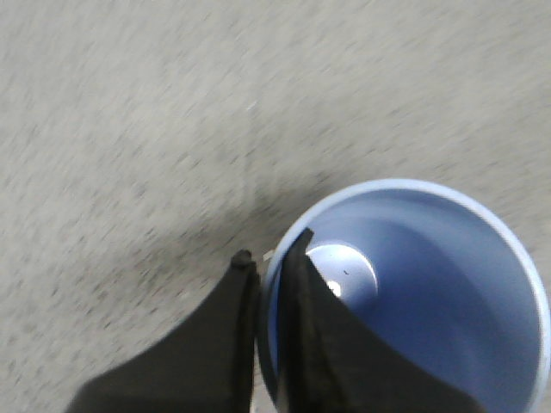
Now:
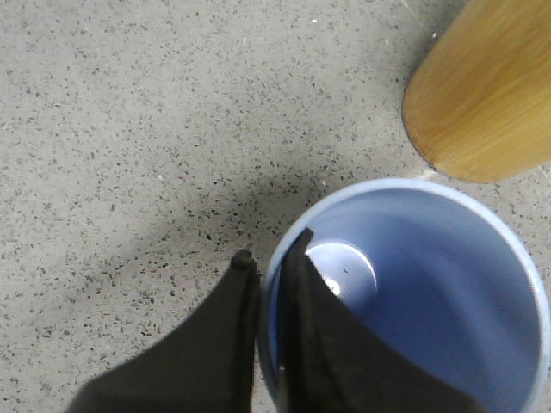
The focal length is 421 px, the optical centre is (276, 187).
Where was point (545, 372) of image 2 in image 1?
moved
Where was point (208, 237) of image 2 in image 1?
hidden
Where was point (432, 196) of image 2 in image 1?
moved
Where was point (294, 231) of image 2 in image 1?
moved
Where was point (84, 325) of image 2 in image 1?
hidden
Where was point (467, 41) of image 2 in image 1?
out of view
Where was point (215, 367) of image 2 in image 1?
on the gripper
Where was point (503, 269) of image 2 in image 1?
moved
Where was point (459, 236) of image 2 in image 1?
moved
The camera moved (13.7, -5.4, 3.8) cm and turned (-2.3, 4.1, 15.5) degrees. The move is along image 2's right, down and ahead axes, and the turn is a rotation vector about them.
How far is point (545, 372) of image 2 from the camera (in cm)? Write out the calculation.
Match in image 1: it moved, so can't triangulate
Estimated depth ~ 11.0 cm
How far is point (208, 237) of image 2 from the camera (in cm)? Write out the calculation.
Match in image 1: hidden, so can't triangulate
Estimated depth ~ 22.4 cm
